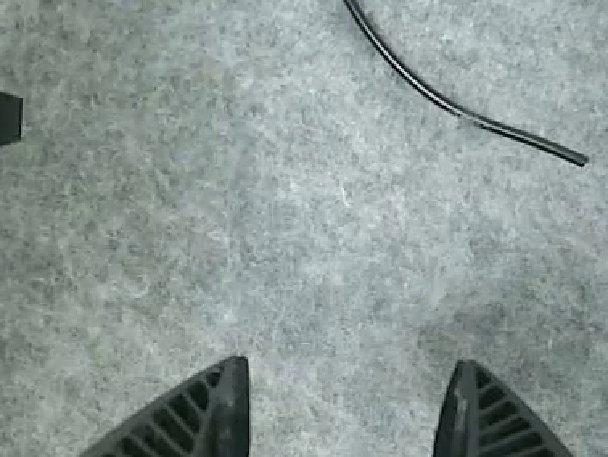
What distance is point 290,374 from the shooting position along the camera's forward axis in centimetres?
21.1

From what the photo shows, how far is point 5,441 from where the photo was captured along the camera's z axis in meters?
0.21

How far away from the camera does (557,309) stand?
0.21 metres

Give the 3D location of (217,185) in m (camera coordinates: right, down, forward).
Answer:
(-0.026, -0.013, 0.221)

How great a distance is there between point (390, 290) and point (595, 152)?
77 mm

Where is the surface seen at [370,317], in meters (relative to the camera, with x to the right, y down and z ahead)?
(0.020, 0.027, 0.214)

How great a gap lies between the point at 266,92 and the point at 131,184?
0.05 meters

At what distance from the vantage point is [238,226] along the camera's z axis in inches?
8.60

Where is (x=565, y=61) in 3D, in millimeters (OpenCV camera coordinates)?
(81, -52, 228)

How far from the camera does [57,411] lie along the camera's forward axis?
210 mm

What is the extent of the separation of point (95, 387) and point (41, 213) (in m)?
0.06

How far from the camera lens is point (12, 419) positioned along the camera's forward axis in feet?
0.69

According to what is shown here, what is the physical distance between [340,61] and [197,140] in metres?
0.05

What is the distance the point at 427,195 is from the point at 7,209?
0.414 feet

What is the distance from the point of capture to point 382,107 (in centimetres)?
22.5

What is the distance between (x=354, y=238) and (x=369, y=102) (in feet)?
0.14

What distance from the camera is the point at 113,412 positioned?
0.687ft

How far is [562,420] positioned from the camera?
20.9 cm

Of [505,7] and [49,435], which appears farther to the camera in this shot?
[505,7]
